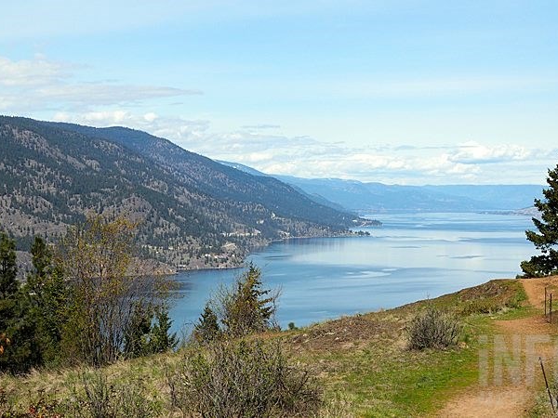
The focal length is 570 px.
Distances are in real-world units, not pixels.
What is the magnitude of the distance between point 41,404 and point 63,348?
101 feet

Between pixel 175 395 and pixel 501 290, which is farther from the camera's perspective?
pixel 501 290

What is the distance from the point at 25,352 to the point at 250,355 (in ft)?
102

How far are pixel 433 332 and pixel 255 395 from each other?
9224mm

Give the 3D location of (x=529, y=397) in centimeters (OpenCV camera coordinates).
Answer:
(555, 417, 1259)

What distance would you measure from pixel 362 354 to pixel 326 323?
618 cm

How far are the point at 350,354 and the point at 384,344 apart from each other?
1.67 metres

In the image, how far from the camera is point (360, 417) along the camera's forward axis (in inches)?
450

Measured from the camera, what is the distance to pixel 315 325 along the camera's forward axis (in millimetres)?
24669

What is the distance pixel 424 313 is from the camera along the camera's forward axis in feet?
61.0

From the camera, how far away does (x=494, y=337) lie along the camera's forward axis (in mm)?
19483

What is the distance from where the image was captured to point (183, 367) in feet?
37.7

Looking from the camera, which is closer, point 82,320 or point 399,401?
point 399,401

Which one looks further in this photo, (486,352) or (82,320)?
(82,320)

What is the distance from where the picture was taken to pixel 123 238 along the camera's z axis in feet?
80.0

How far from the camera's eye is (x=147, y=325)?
156ft

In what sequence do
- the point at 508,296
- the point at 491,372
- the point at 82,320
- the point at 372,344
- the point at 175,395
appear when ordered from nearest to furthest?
the point at 175,395 < the point at 491,372 < the point at 372,344 < the point at 82,320 < the point at 508,296

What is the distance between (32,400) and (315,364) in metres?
7.53

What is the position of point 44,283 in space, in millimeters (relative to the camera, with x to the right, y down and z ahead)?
(-19520, 6227, 47852)

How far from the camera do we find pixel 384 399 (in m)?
13.0

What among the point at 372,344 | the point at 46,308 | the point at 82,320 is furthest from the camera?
the point at 46,308

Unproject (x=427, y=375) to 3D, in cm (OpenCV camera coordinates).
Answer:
(389, 438, 1497)

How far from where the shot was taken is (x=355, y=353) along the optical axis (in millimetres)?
17876
